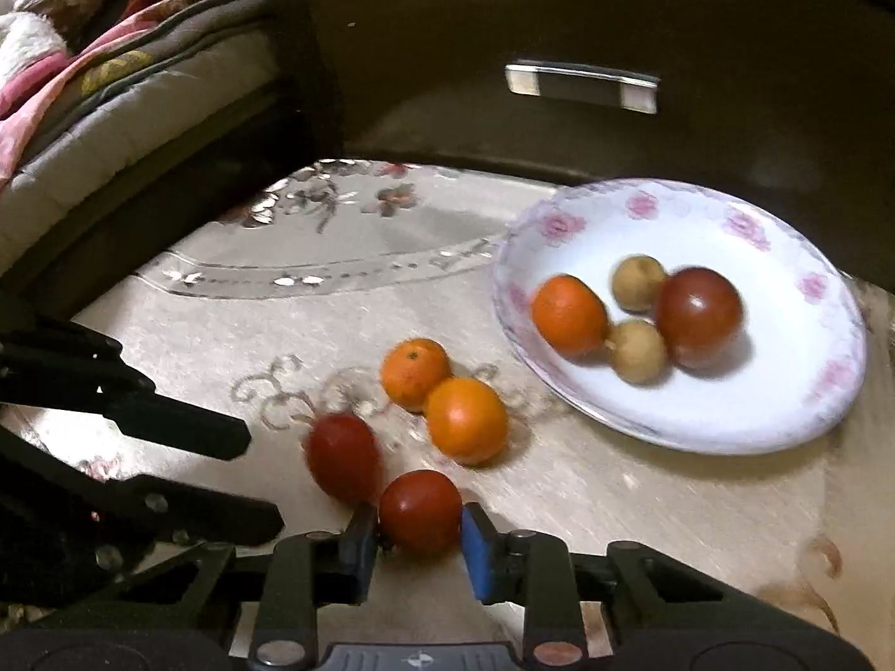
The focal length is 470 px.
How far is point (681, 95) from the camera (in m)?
0.20
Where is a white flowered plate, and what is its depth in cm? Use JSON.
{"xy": [790, 378], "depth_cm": 16.1}
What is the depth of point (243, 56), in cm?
32.0
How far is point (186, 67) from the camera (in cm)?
28.3
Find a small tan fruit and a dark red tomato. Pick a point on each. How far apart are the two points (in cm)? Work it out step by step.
Small tan fruit: at (638, 277), depth ≈ 19.2 cm
Dark red tomato: at (422, 504), depth ≈ 13.3 cm
Gap in the image plane ≈ 12.9 cm
Depth gap = 19.2 - 13.3 = 5.9 cm
Total distance = √(gap in the image plane² + depth gap²) = √(12.9² + 5.9²) = 14.2 cm
